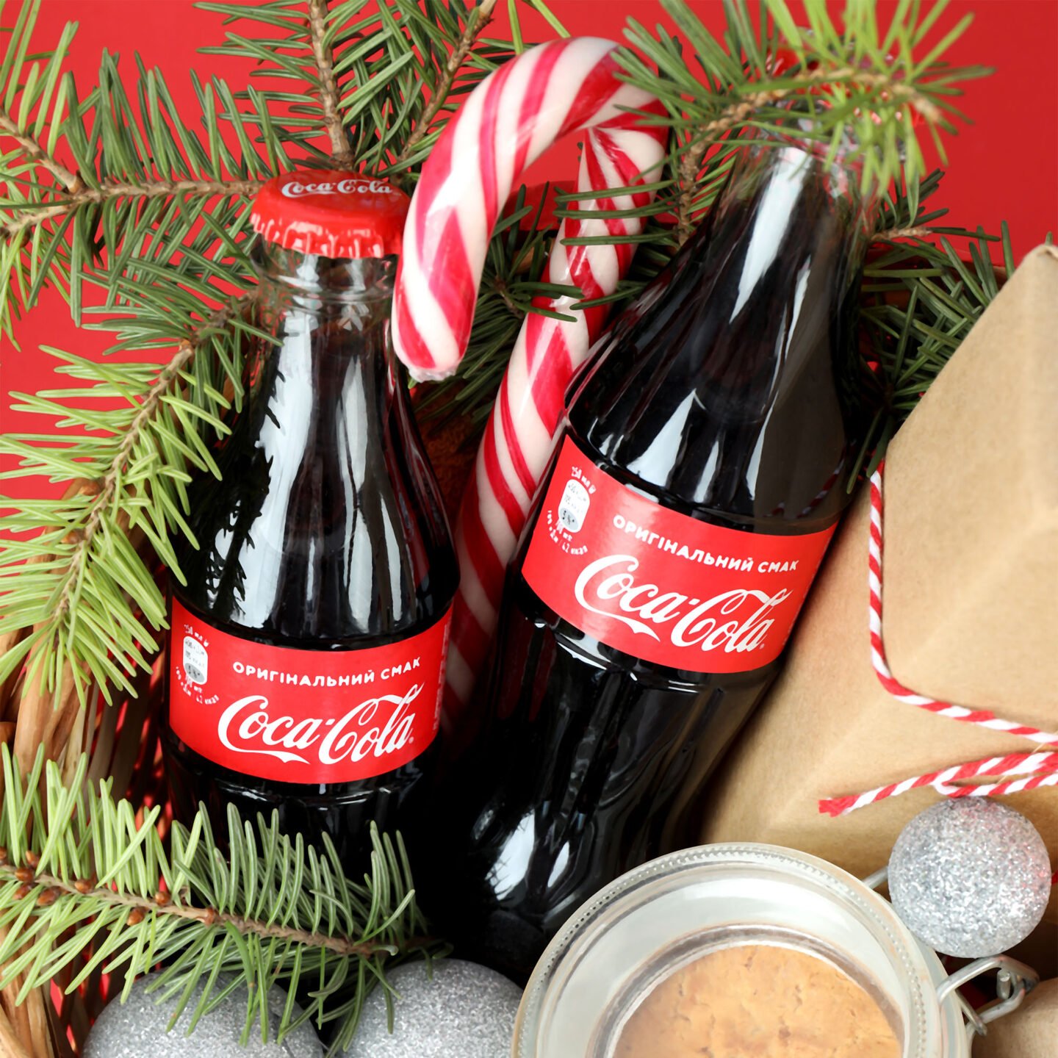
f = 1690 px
<question>Estimate depth: the red bottle cap at (x=330, y=214).
1. 2.431 meters 2. 0.627 meters 3. 1.235 meters 4. 0.318 meters</question>
<answer>4.</answer>
<question>Camera-to-bottle neck at (x=744, y=349) range?
1. 0.201 meters 2. 0.114 meters 3. 0.353 meters</question>
<answer>3.</answer>
<question>I want to know how far the coca-cola bottle at (x=661, y=560) is from the camera.
1. 0.352 meters 2. 0.194 meters 3. 0.638 meters 4. 0.107 meters</question>
<answer>1.</answer>
<question>depth of the pine twig at (x=122, y=457)
1. 0.210 meters 2. 0.343 meters</question>
<answer>2.</answer>
<question>How far is the candy cane at (x=457, y=270) from me, looking through this camera?
1. 0.323 meters 2. 0.197 meters 3. 0.073 meters 4. 0.120 meters</question>
<answer>1.</answer>
<question>Tell me which of the metal clasp on jar at (x=1005, y=982) and the spot at pixel (x=1037, y=397) is more distant from the lens.
1. the spot at pixel (x=1037, y=397) 2. the metal clasp on jar at (x=1005, y=982)</question>
<answer>2.</answer>
<question>what depth is the spot at pixel (x=806, y=739) at
1. 1.306 meters 2. 0.563 meters 3. 0.369 meters 4. 0.857 meters</question>
<answer>3.</answer>
